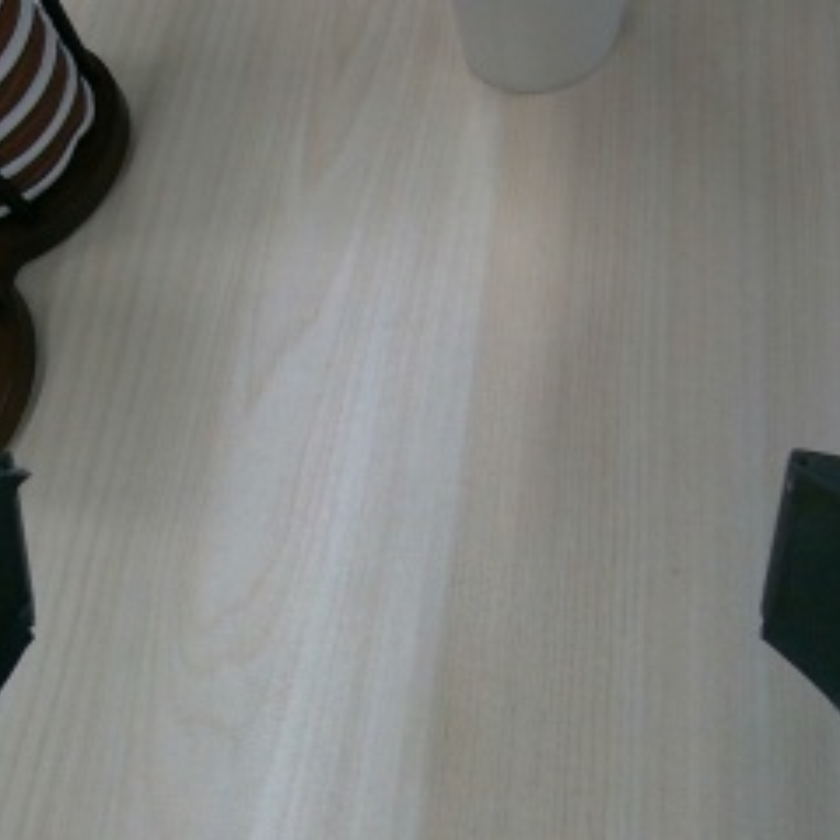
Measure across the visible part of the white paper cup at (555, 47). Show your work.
True size ≈ 4.9 cm
Opposite edges: (463, 47), (610, 47)
Size in the image = 610 − 463 = 147 px
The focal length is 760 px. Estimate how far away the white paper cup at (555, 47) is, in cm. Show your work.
Depth = focal length × true size / size in the image = 760 × 4.9 / 147 = 25.3 cm
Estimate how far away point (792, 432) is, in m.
0.20
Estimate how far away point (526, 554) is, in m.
0.21
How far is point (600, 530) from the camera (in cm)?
20.7
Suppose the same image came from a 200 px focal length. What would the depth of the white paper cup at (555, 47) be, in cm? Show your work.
Depth = focal length × true size / size in the image = 200 × 4.9 / 147 = 6.7 cm
